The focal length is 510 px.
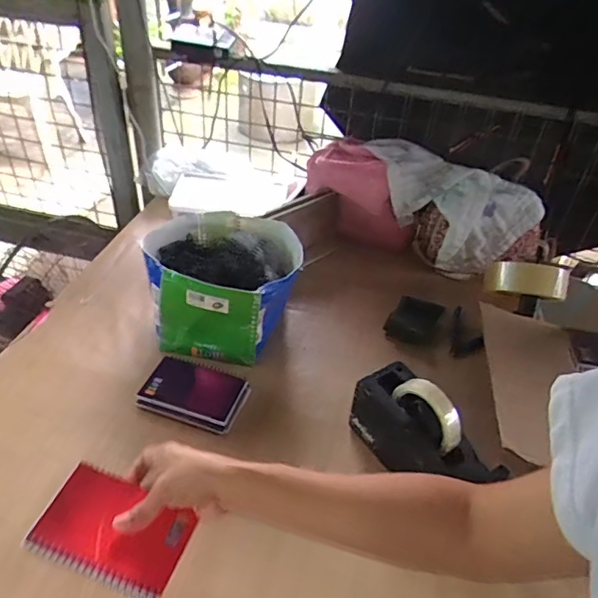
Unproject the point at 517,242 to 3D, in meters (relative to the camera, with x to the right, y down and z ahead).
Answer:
(0.458, -0.119, 1.076)

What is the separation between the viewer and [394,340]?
0.864m

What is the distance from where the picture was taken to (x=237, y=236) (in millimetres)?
904

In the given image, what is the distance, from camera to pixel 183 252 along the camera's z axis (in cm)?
86.2

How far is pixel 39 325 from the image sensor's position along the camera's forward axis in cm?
82.5

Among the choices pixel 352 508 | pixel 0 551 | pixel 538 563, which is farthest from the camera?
pixel 0 551

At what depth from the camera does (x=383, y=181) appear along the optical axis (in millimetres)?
1040

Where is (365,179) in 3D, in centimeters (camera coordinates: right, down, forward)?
(13.4, -24.1, 103.4)

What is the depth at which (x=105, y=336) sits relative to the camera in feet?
2.751

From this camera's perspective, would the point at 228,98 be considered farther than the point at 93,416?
Yes

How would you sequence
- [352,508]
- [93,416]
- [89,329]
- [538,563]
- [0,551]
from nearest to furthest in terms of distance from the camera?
[538,563], [352,508], [0,551], [93,416], [89,329]

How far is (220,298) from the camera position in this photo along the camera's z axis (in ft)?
2.417

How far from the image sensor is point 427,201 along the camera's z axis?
1051mm

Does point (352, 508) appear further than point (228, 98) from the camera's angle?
No

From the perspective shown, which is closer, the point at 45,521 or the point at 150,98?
the point at 45,521

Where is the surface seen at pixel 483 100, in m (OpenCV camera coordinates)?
(0.391, -0.421, 1.086)

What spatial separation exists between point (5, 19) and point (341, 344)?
1062 mm

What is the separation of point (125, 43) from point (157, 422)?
828 mm

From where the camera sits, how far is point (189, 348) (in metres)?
0.801

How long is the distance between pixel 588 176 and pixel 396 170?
0.567 meters

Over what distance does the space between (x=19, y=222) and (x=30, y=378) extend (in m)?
1.011

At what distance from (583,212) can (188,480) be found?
128.7 cm

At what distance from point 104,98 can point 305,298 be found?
676 mm
